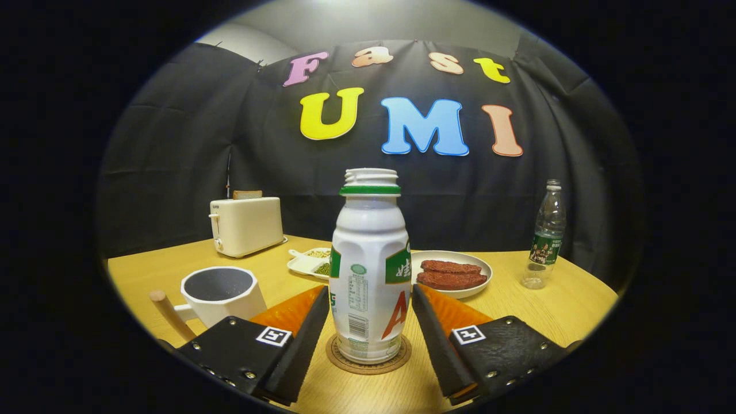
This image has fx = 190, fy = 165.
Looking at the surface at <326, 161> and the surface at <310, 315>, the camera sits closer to the surface at <310, 315>.
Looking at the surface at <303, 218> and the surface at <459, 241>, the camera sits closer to the surface at <459, 241>.
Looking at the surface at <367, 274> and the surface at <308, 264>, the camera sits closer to the surface at <367, 274>.
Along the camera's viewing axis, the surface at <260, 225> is 51 centimetres out.
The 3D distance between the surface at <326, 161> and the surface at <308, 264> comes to 54 centimetres.
